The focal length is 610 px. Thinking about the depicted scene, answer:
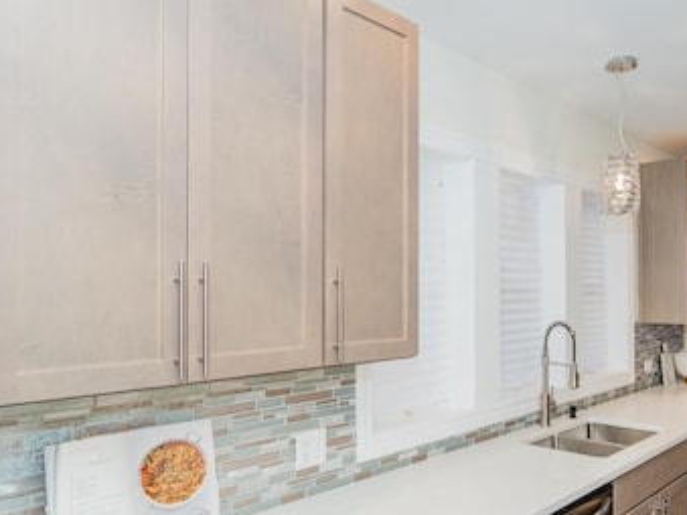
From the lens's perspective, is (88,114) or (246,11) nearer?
(88,114)

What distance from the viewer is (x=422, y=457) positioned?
2.30 m

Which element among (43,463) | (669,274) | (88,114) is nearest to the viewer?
(88,114)

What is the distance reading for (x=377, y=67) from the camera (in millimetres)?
1773

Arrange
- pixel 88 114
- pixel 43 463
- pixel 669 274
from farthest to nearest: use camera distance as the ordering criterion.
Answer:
1. pixel 669 274
2. pixel 43 463
3. pixel 88 114

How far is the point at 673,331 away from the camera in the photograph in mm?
4058

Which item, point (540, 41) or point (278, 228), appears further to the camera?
point (540, 41)

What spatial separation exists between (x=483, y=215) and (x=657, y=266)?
1.73 m

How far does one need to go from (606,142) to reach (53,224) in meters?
3.17

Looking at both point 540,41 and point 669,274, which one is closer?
point 540,41

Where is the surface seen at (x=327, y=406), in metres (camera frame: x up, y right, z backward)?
(-0.49, -0.04, -2.02)

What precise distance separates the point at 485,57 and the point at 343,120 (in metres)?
1.25

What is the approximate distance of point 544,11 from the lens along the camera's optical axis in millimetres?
2188

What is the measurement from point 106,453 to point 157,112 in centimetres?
79

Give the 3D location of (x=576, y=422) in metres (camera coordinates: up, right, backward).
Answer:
(-0.82, 1.16, -2.84)

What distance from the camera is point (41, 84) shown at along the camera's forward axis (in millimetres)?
1214

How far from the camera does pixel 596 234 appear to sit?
3.58 metres

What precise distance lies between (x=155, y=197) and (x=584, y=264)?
2782mm

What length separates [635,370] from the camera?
361 cm

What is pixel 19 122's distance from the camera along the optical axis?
1183 millimetres

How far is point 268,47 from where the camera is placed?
60.3 inches

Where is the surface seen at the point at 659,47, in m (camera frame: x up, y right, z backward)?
(0.89, 1.34, -2.43)

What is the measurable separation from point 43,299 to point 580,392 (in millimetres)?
2734
